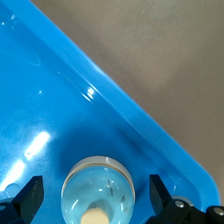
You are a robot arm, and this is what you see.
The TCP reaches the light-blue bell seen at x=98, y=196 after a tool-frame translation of 3 mm to the right, 0 mm down and 29 mm back.
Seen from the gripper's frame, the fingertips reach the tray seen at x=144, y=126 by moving 38 mm to the right, 52 mm up and 24 mm back.
